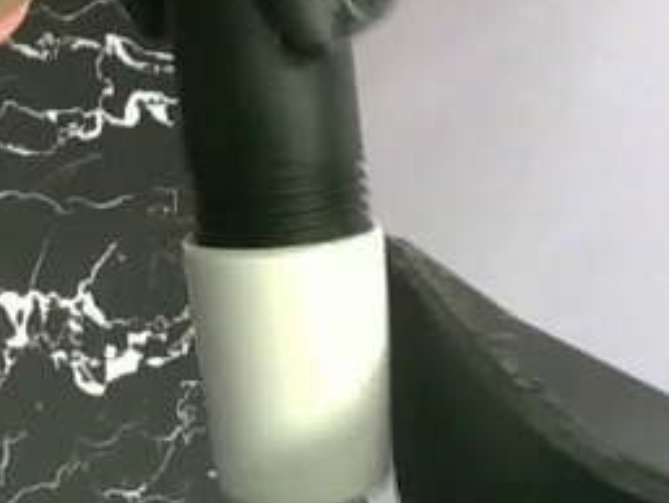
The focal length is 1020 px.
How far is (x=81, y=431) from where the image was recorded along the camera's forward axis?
1.620ft

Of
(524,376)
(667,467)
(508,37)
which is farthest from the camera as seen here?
(508,37)

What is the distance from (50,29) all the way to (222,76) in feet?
1.66

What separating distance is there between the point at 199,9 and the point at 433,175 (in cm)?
53.6

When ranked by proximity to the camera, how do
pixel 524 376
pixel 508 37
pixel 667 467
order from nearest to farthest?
pixel 667 467, pixel 524 376, pixel 508 37

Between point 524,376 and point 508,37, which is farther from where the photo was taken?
point 508,37

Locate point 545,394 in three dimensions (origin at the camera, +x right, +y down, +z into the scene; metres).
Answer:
(0.017, 0.012, 0.092)

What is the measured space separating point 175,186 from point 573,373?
21.30 inches

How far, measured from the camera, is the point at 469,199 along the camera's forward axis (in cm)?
62.4

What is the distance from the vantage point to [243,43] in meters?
0.10

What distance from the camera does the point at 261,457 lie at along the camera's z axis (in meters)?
0.12

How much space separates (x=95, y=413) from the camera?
0.50 meters

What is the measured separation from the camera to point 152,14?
0.12 meters

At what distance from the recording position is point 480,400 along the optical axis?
0.329 ft

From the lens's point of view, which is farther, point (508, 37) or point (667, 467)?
point (508, 37)

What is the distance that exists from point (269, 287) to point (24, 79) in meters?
0.47

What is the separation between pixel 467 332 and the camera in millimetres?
109

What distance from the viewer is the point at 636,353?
0.59 metres

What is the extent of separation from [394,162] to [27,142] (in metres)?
0.23

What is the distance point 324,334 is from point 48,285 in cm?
41.7

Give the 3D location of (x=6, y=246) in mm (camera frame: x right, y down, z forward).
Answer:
(-162, -2, 491)

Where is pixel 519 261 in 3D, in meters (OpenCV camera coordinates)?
(0.104, 0.004, 0.614)
